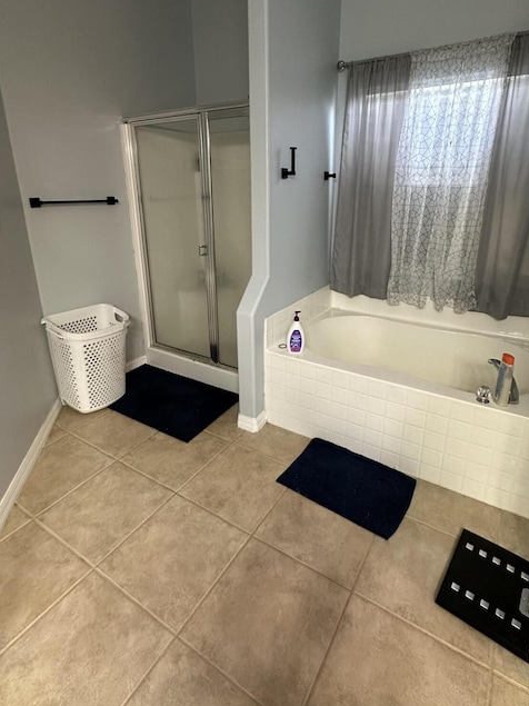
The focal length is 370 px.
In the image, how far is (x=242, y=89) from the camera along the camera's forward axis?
251cm

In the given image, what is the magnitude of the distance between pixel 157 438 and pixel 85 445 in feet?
1.24

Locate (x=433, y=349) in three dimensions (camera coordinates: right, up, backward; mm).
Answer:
(1051, 42, -2306)

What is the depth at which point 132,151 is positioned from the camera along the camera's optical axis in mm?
2314

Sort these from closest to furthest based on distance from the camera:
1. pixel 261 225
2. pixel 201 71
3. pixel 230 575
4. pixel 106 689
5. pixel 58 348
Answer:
1. pixel 106 689
2. pixel 230 575
3. pixel 261 225
4. pixel 58 348
5. pixel 201 71

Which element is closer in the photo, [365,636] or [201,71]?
[365,636]

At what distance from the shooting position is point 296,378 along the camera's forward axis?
199 centimetres

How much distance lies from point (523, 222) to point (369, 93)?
3.73 feet

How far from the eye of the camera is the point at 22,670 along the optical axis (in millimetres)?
1188

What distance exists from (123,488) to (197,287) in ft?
4.48

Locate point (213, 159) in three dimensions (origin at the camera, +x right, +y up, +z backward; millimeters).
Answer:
(-316, 1214, -2153)

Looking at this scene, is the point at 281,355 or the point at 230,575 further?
the point at 281,355

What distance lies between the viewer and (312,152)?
6.68 ft

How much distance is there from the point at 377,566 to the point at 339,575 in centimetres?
15

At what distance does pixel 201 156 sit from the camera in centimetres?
214

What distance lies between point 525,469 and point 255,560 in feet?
3.69

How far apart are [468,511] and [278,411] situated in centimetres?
98

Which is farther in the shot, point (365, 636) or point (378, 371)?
point (378, 371)

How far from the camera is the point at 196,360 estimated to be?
8.68ft

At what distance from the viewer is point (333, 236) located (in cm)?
243

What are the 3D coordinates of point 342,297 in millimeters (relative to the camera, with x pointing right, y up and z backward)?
(555, 416, -2591)

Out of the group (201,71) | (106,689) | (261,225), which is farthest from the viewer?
(201,71)

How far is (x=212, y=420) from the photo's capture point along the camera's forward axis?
88.5 inches
